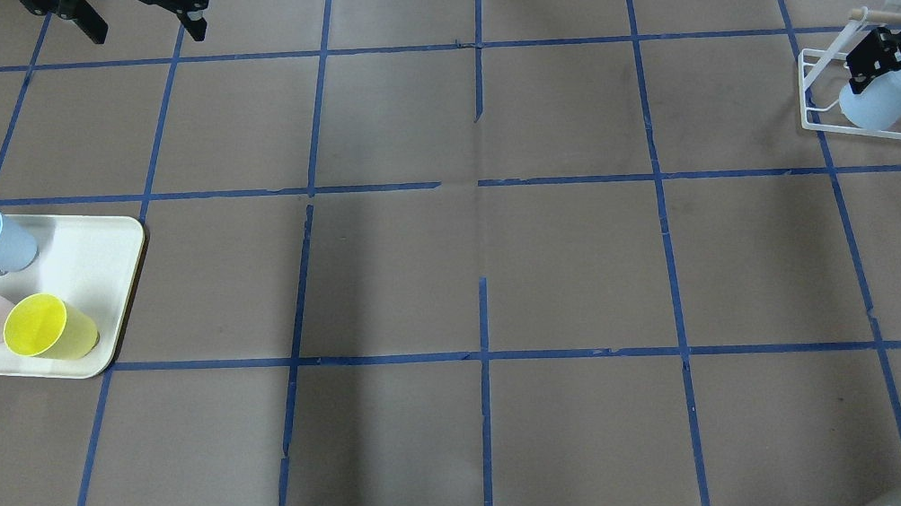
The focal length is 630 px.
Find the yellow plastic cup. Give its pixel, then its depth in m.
(39, 324), 0.789 m
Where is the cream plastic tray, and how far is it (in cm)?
(89, 262), 86.5 cm
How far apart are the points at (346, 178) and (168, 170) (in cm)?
26.4
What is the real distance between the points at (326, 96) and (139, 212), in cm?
31.3
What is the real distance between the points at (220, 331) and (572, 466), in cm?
47.2
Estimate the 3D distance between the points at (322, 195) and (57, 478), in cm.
46.4
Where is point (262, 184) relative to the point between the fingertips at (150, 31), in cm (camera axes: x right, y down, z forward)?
-1.1, 13.2, 34.2
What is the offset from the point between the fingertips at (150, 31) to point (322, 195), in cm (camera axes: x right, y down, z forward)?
7.8, 14.7, 33.3
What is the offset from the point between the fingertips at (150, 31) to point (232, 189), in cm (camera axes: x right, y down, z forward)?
-5.4, 14.0, 34.1
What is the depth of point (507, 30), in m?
0.990
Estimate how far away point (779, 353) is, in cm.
77.0
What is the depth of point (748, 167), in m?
0.872
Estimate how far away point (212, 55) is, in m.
1.003
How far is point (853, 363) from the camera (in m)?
0.761
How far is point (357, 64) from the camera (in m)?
0.982
